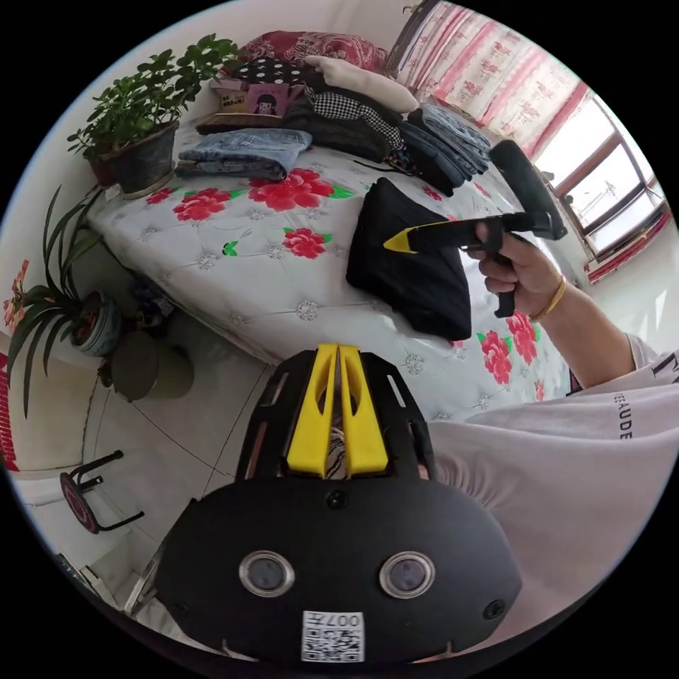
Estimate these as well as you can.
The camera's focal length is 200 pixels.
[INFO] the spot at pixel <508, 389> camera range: 40.4 centimeters.
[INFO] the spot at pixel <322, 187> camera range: 42.5 centimeters.
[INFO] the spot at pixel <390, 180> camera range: 53.2 centimeters.
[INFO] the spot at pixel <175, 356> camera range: 88.4 centimeters.
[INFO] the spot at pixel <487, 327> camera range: 44.1 centimeters.
